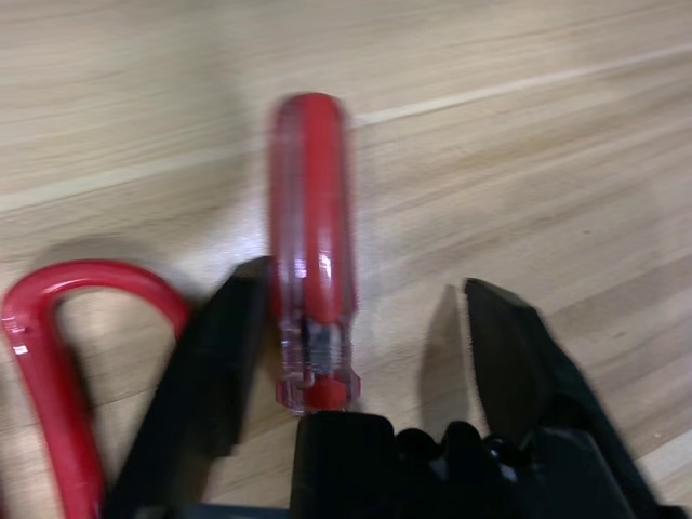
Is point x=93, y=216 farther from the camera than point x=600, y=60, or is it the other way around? point x=600, y=60
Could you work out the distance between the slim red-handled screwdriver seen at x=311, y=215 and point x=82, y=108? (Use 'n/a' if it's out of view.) 7.6 cm
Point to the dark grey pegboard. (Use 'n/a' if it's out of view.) n/a
